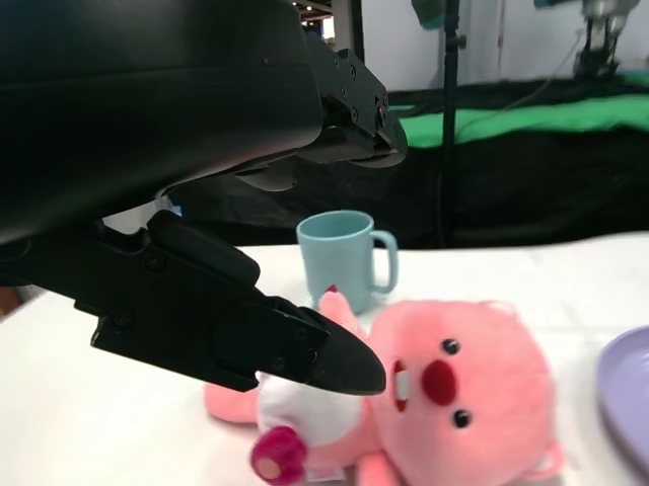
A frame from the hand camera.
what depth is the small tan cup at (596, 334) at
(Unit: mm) Not visible.
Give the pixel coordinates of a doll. (456, 396)
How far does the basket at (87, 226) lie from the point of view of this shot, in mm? No basket visible.
